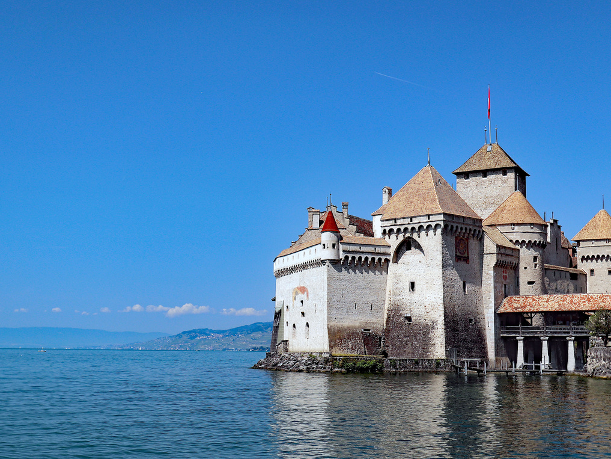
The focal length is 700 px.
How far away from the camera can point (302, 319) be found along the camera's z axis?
62.3m

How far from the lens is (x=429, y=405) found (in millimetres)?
32492

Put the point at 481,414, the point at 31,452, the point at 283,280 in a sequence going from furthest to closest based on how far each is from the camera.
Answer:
the point at 283,280
the point at 481,414
the point at 31,452

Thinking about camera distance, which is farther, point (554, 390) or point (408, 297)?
point (408, 297)

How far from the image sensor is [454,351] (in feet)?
186

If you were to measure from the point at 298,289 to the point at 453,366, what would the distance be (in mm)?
15519

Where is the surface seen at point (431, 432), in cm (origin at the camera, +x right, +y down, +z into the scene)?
(431, 697, 2409)

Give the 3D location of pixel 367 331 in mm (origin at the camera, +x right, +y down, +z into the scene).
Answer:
(5200, 8551, 58773)

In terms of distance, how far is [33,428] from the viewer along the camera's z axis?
26.2 meters

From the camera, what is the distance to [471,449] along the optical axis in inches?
819

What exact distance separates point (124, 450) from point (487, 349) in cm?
4357

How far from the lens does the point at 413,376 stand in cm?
5206

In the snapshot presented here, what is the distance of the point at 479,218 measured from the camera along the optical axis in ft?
199

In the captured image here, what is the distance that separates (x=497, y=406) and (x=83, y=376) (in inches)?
1815

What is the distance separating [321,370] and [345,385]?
1294 cm

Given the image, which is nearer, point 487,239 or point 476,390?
point 476,390

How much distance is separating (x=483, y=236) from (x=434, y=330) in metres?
9.64

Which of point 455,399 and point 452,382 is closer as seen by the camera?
point 455,399

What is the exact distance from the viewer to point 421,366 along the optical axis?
183ft

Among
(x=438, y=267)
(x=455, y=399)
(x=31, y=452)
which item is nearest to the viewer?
(x=31, y=452)

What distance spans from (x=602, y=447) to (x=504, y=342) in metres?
39.8

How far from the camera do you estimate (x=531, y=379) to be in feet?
168

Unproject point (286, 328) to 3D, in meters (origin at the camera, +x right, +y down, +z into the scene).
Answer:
(-1.80, 9.38, 65.96)
